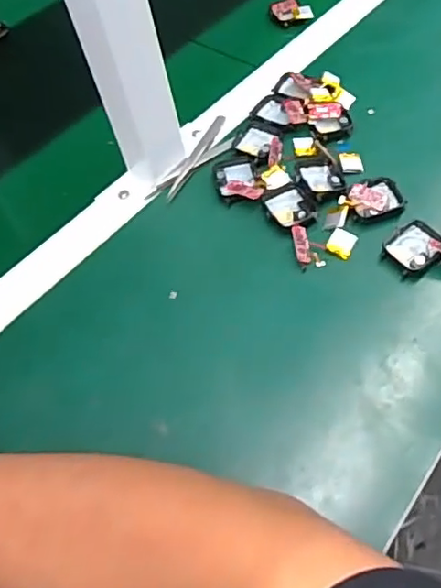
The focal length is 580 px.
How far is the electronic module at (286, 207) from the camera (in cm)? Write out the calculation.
Edges: (267, 217), (312, 199)
Actual span ≈ 4.0 cm
Span in pixels = √((312 - 267)² + (217 - 199)²) = 48 px
Depth = focal length × actual span / span in pixels = 580 × 4.0 / 48 = 48.3 cm
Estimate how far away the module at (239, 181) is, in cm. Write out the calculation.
Edges: (215, 186), (263, 186)
Actual span ≈ 4.2 cm
Span in pixels = 263 - 215 = 48 px
Depth = focal length × actual span / span in pixels = 580 × 4.2 / 48 = 50.8 cm
